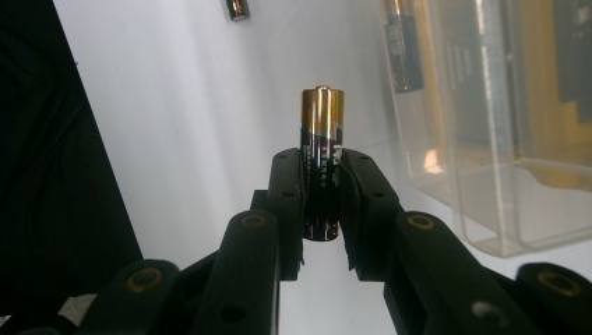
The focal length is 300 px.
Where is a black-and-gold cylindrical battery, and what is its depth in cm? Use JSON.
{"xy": [321, 131], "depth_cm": 9.8}
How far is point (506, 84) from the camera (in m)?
0.180
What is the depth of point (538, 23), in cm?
16.0
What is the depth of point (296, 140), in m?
0.275
